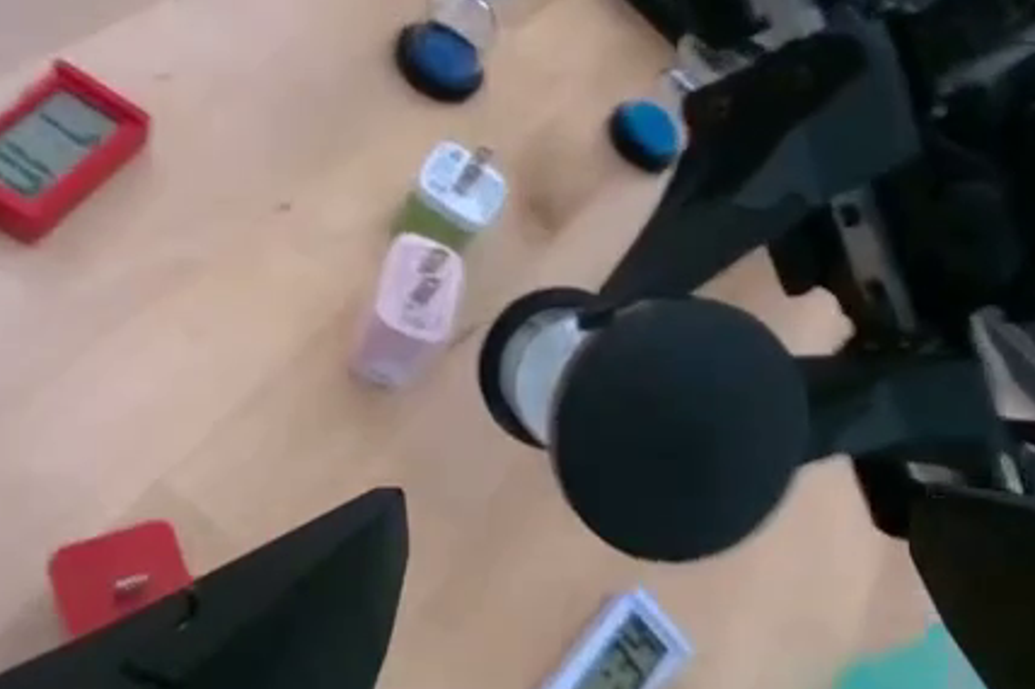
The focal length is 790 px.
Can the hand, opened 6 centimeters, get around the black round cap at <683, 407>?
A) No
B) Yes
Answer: B) Yes
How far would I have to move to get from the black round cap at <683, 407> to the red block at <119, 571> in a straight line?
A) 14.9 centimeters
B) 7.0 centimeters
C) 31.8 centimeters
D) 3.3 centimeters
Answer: A) 14.9 centimeters
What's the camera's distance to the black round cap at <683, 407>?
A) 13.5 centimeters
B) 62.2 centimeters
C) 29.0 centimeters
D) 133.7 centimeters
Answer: A) 13.5 centimeters
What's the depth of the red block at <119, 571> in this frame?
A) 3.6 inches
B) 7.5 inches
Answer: B) 7.5 inches
